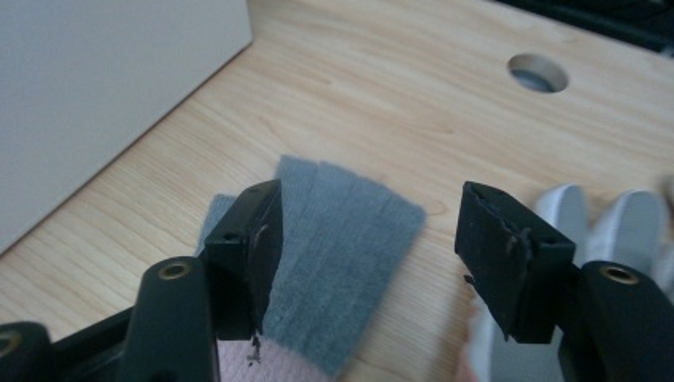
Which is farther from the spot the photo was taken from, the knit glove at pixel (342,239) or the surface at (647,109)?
In terms of distance to the camera, between the knit glove at pixel (342,239) and the surface at (647,109) the larger belongs to the surface at (647,109).
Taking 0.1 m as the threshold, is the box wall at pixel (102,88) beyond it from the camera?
Yes
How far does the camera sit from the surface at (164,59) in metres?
Relative to the camera, the surface at (164,59) sits at a depth of 0.214 m.
